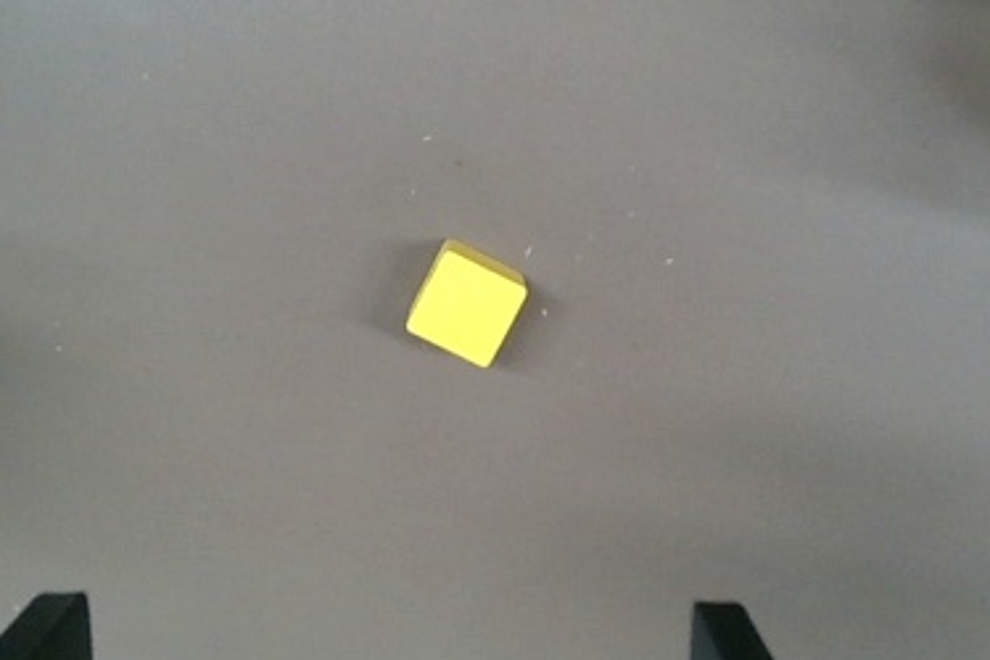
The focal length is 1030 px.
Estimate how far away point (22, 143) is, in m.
0.59
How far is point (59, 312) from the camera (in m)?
0.61
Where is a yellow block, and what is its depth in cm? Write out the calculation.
Pixel: (471, 297)
Opposite edges: (445, 350), (490, 260)
Apparent size = √((490 − 445)² + (350 − 260)²) = 101 px
Physical size ≈ 5.4 cm
Depth = focal length × physical size ÷ apparent size = 1030 × 5.4 ÷ 101 = 55.1 cm
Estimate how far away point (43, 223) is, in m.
0.60
